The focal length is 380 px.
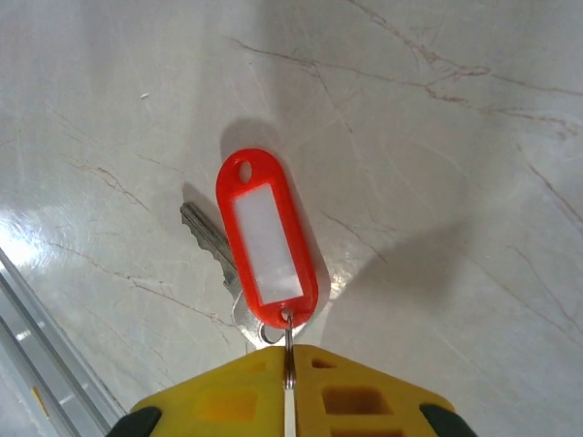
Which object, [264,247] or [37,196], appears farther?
[37,196]

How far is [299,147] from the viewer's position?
9.5 centimetres

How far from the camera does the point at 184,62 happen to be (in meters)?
0.111

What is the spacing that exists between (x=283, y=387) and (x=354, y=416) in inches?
0.61

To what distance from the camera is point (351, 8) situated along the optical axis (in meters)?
0.082

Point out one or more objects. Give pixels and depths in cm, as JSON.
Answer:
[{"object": "red tag", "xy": [266, 243], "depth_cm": 10.3}]

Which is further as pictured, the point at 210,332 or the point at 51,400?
the point at 51,400

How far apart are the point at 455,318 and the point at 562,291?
0.020 metres

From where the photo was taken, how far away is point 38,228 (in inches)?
7.02

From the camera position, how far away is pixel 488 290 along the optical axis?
0.076 metres

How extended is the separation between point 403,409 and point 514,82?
0.197ft

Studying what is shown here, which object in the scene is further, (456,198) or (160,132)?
(160,132)

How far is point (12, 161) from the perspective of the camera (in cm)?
18.2

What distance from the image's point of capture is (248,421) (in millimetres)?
60

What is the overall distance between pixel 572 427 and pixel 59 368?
0.695ft

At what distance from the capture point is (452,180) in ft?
0.252

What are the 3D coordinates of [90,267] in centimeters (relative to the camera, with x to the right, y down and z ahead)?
(-8.5, 2.1, 15.8)

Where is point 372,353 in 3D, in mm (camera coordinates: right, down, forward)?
(20, 33, 92)
